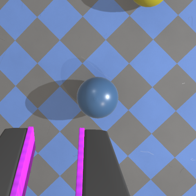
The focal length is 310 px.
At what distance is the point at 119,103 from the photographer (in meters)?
0.339

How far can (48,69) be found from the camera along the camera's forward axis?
13.54 inches

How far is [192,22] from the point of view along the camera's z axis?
0.327 m

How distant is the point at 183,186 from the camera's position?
339 millimetres

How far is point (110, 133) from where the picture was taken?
1.123 ft

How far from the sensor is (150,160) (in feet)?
1.116

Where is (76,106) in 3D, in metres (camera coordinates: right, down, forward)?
(-0.024, 0.010, 0.344)

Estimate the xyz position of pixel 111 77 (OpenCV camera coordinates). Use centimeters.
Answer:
(1.4, -2.2, 33.8)

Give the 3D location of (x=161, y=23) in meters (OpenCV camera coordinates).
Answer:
(0.067, -0.079, 0.330)

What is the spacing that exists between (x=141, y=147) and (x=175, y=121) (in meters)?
0.046

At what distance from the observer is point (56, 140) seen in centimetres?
34.8

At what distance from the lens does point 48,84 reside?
0.345 metres

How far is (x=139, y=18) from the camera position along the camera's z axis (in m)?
0.331
